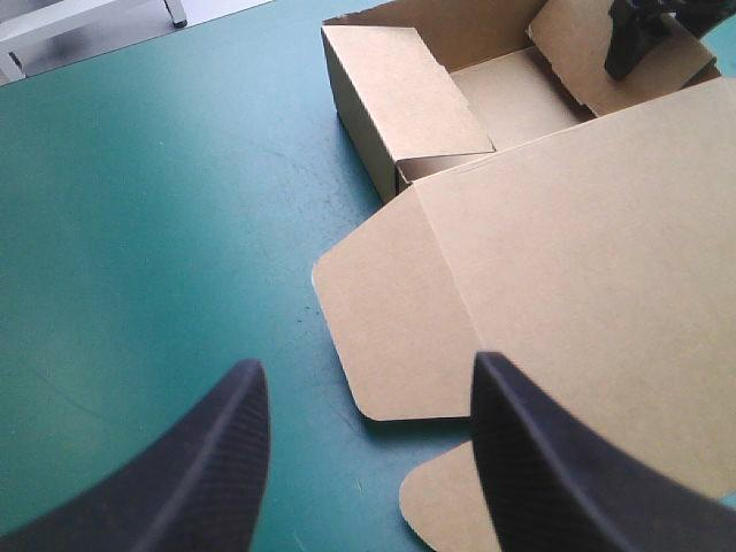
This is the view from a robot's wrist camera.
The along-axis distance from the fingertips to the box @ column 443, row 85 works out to 43.5 centimeters.
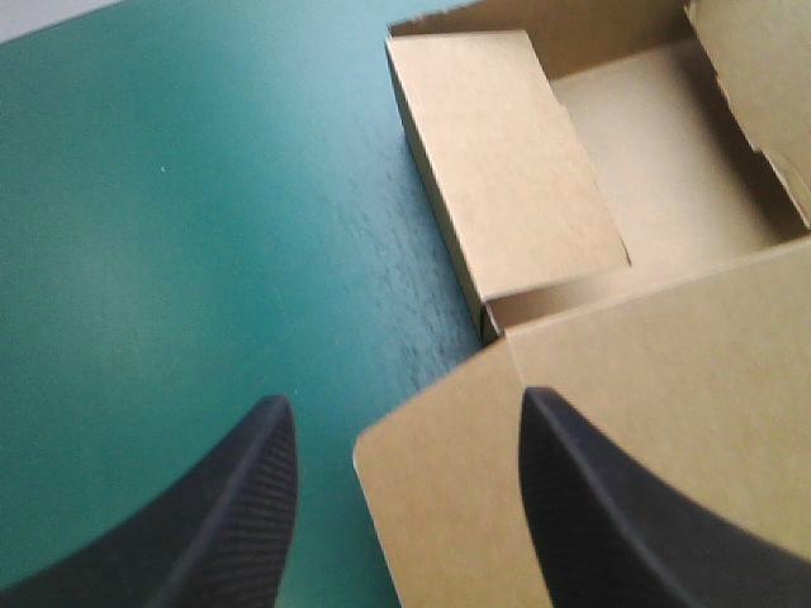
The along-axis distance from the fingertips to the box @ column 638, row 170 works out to 34.2 centimeters.
